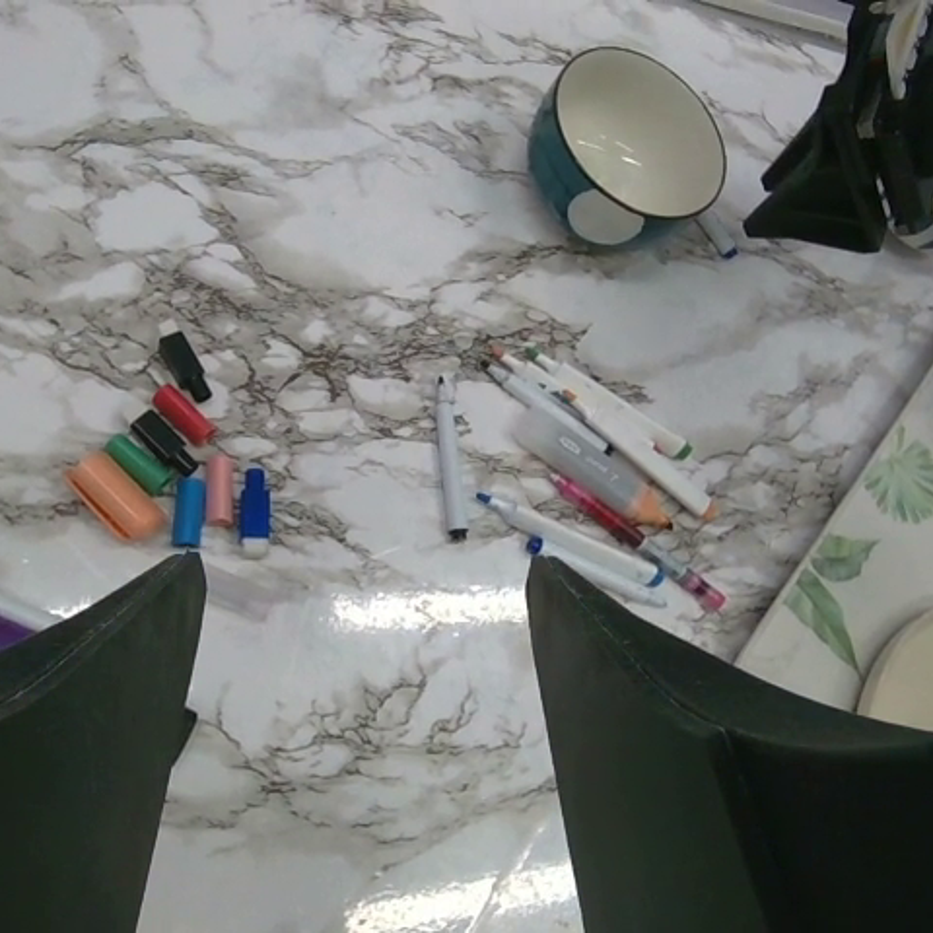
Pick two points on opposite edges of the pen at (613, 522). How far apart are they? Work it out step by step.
Actual span ≈ 12.0 cm
Opposite edges: (551, 474), (722, 606)
Span in pixels = sqrt((722 - 551)^2 + (606 - 474)^2) = 216 px
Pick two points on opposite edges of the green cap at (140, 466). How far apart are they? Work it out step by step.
Actual span ≈ 3.2 cm
Opposite edges: (108, 441), (166, 486)
Span in pixels = sqrt((166 - 108)^2 + (486 - 441)^2) = 73 px
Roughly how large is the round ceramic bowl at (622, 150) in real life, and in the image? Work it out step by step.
Actual span ≈ 11.1 cm
Opposite edges: (570, 62), (671, 230)
Span in pixels = sqrt((671 - 570)^2 + (230 - 62)^2) = 196 px
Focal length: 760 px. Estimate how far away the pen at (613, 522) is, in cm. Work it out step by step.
Distance = focal length * actual span / span in pixels = 760 * 12.0 / 216 = 42.2 cm
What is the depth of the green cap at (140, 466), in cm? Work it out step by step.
Distance = focal length * actual span / span in pixels = 760 * 3.2 / 73 = 33.3 cm
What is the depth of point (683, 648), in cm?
9.6
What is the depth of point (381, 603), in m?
0.362
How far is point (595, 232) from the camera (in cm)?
42.8
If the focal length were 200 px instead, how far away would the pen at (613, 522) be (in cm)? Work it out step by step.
Distance = focal length * actual span / span in pixels = 200 * 12.0 / 216 = 11.1 cm
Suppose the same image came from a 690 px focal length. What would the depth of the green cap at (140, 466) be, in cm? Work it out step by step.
Distance = focal length * actual span / span in pixels = 690 * 3.2 / 73 = 30.2 cm
